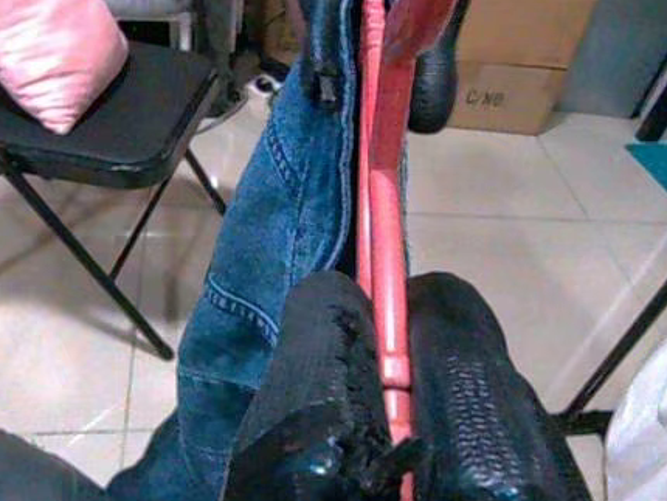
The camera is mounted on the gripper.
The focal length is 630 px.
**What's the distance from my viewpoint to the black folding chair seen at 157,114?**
925 mm

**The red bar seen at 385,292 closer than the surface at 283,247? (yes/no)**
Yes

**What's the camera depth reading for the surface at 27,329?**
1031 mm

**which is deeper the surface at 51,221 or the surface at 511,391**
The surface at 51,221

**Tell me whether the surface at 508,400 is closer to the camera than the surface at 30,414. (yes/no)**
Yes

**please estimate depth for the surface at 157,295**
1122 mm

